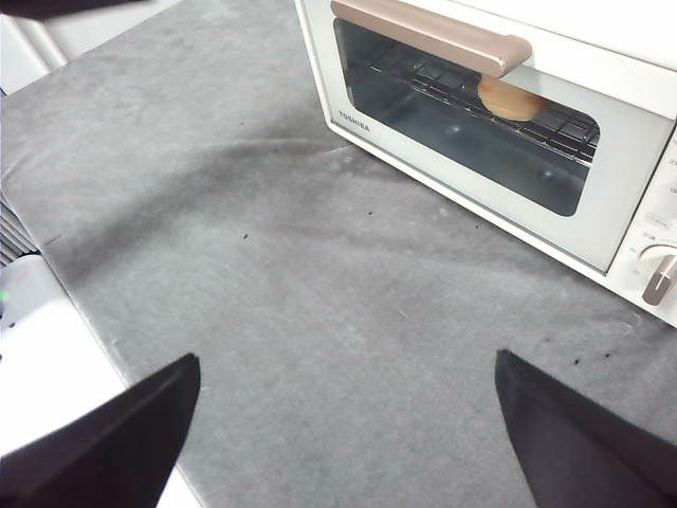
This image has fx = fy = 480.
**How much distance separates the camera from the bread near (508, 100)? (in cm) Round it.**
Roughly 35 cm.

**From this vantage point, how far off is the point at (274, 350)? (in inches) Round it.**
Depth: 15 in.

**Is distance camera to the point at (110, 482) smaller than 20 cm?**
Yes.

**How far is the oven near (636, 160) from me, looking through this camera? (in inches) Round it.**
I'd say 10 in.

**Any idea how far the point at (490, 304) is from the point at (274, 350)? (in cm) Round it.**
18 cm

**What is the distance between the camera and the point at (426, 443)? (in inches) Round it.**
The point at (426, 443) sits about 13 in away.

